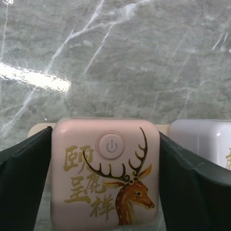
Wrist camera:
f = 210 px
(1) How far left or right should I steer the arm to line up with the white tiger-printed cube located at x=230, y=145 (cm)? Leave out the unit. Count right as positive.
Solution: +7.6
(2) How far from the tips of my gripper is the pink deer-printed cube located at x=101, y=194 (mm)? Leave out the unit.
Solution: 48
